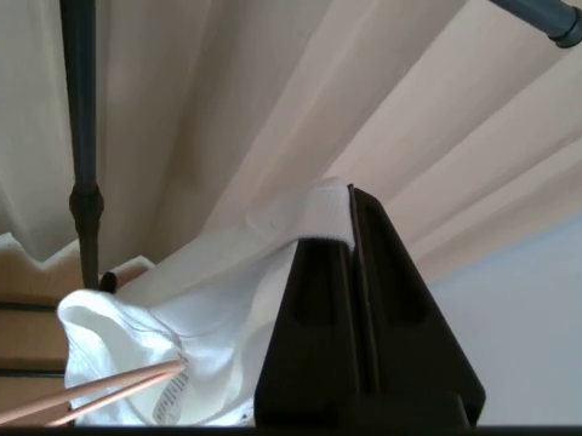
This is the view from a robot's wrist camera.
- Is the spot at pixel (7, 68) nearer to the camera than the spot at pixel (408, 151), or the other way round?
[a] the spot at pixel (7, 68) [b] the spot at pixel (408, 151)
- [a] the spot at pixel (7, 68)
- Is the spot at pixel (135, 182) or is the spot at pixel (374, 156) the farther one from the camera?
[a] the spot at pixel (374, 156) [b] the spot at pixel (135, 182)
- [b] the spot at pixel (135, 182)
- Need depth of the spot at pixel (432, 268) from the camera.
[a] 13.2 cm [b] 27.5 cm [c] 57.3 cm [d] 119.5 cm
- [d] 119.5 cm
- Which one's further back, the spot at pixel (497, 339) or the spot at pixel (443, 22)?
[a] the spot at pixel (443, 22) [b] the spot at pixel (497, 339)
- [b] the spot at pixel (497, 339)
- Could you tell me how far apart the spot at pixel (443, 22) and the spot at pixel (432, 268) really are?
[a] 42.1 cm [b] 86.7 cm
- [b] 86.7 cm
